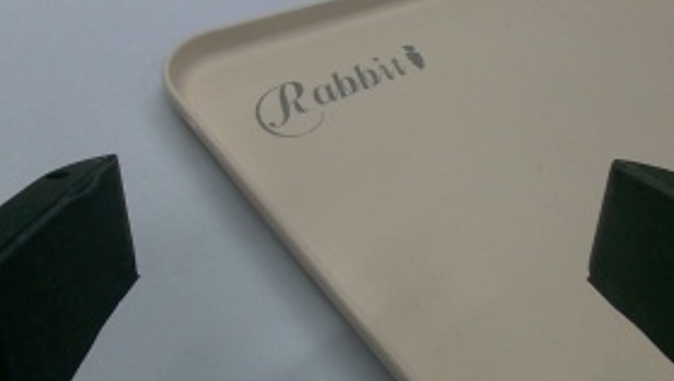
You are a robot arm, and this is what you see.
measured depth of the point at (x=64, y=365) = 7.5 centimeters.
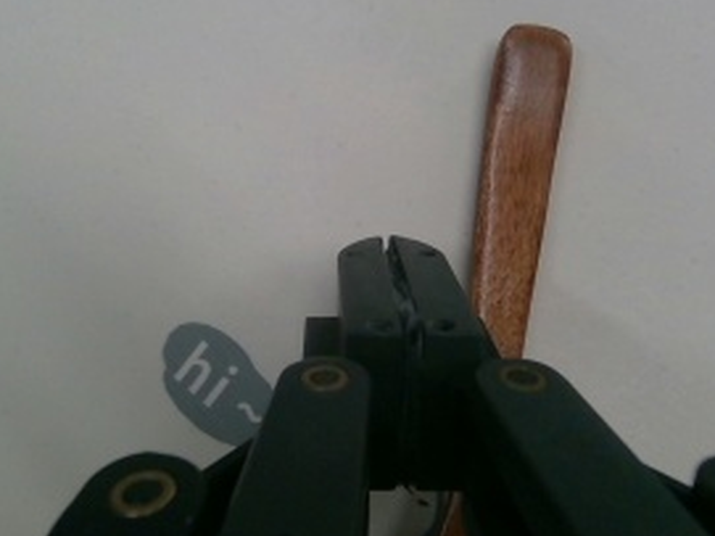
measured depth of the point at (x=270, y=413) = 6.4 centimeters.
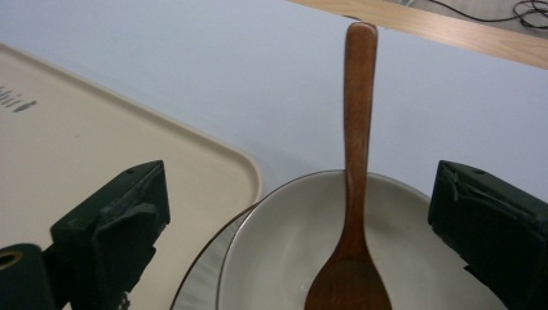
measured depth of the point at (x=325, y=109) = 26.5 centimeters.
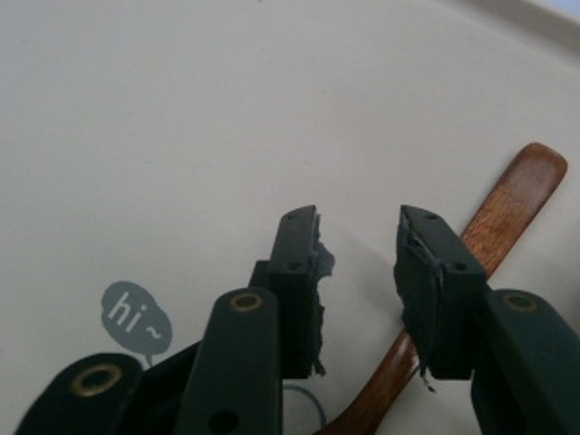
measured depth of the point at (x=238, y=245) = 14.2 centimeters.
